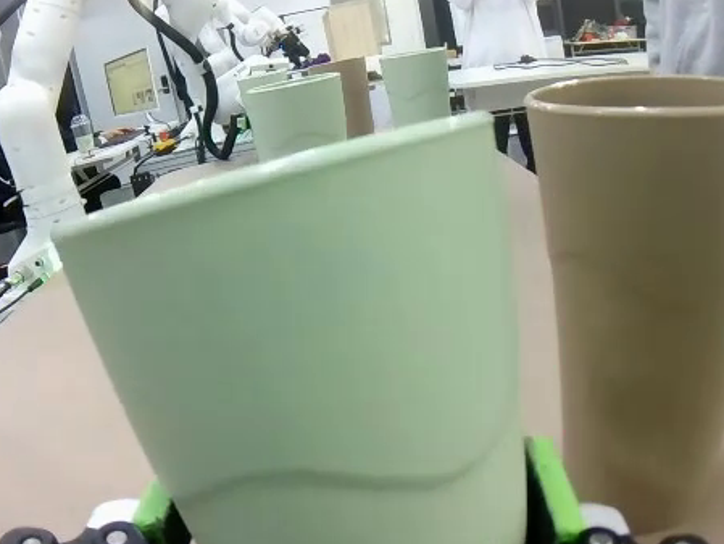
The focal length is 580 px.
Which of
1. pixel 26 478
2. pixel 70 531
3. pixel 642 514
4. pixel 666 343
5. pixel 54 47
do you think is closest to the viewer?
pixel 666 343

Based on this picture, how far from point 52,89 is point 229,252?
1029mm

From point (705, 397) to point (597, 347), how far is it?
0.044 m

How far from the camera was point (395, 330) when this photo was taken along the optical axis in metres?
0.066

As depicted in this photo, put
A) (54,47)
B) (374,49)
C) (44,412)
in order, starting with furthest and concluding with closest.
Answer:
(374,49) > (54,47) > (44,412)

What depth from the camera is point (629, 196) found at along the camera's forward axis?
14.5 centimetres

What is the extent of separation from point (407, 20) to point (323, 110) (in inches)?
221.75

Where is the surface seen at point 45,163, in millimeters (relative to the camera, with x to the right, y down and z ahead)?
(-556, -192, 903)

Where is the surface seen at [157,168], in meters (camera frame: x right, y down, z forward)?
(-0.915, -0.465, 2.454)

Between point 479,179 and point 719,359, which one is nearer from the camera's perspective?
point 479,179

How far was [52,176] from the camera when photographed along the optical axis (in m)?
0.922

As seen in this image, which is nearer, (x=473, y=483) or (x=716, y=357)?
(x=473, y=483)

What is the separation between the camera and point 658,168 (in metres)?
0.137

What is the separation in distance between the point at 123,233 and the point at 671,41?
2.468ft

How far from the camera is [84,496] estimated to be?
0.859ft

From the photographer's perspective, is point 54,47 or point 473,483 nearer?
point 473,483

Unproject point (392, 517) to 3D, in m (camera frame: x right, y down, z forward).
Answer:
(0.005, 0.034, 0.076)

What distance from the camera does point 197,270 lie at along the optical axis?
6.1cm

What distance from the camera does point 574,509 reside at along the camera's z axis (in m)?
0.097

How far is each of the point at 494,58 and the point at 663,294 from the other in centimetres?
243.9

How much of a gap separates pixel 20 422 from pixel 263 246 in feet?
1.208

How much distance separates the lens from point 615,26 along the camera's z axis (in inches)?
218.14

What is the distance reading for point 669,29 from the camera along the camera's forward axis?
615 millimetres
